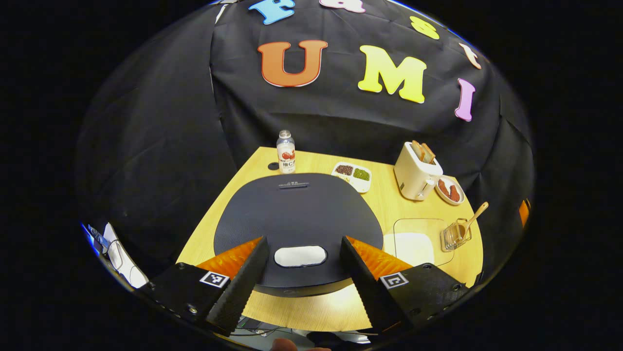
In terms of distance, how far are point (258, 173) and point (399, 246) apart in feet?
1.86

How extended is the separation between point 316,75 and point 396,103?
391 millimetres

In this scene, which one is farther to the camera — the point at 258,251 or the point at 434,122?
the point at 434,122

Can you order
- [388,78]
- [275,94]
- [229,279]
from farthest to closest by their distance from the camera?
[275,94]
[388,78]
[229,279]

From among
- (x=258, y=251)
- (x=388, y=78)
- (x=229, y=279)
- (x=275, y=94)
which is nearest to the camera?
(x=229, y=279)

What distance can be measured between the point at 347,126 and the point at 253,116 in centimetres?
47.7

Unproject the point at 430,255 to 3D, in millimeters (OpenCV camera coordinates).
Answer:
(335, 251, 283)

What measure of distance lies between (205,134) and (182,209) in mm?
488

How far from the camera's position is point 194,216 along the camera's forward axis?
0.72 metres

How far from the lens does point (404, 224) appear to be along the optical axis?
0.39 metres

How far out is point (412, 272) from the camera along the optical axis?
2.47 inches

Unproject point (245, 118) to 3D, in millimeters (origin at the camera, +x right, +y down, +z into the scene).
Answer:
(-362, -368, 748)

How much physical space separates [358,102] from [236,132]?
67.7 centimetres

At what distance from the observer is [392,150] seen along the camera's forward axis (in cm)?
71.0

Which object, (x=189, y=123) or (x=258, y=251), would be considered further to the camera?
(x=189, y=123)

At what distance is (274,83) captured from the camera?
0.59 m

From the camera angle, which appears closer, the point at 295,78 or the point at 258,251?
the point at 258,251

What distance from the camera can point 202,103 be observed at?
56.7cm

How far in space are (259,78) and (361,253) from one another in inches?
32.26

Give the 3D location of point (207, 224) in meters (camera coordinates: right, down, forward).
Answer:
(-0.320, 0.168, 0.384)

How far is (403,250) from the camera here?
31.4cm

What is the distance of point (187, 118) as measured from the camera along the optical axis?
1.723 ft

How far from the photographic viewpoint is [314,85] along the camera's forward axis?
0.59m
